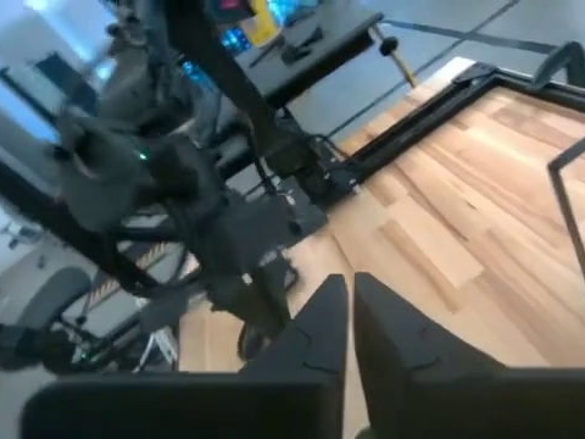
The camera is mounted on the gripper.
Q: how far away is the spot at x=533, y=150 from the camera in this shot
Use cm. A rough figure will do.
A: From the lens, the spot at x=533, y=150 is about 53 cm away.
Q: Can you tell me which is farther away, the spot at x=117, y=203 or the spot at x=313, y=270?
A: In terms of distance to the camera, between the spot at x=117, y=203 and the spot at x=313, y=270 the larger belongs to the spot at x=313, y=270.
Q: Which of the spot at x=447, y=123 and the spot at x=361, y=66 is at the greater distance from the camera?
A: When the spot at x=447, y=123 and the spot at x=361, y=66 are compared by camera distance, the farther is the spot at x=361, y=66.
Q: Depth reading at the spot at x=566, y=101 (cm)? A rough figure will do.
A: The spot at x=566, y=101 has a depth from the camera of 55 cm.
